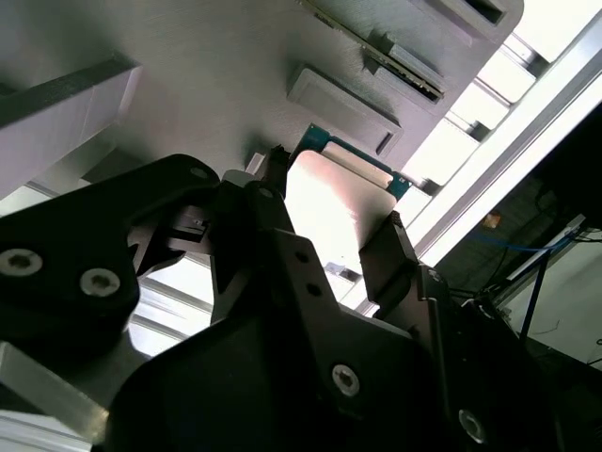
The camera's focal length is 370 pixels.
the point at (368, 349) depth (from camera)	0.08 m
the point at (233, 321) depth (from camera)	0.07 m
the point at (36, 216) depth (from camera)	0.07 m
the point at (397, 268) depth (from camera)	0.13 m
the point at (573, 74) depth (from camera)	0.18 m
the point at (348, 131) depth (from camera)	0.18 m
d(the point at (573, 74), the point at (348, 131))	0.12 m
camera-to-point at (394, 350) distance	0.08 m
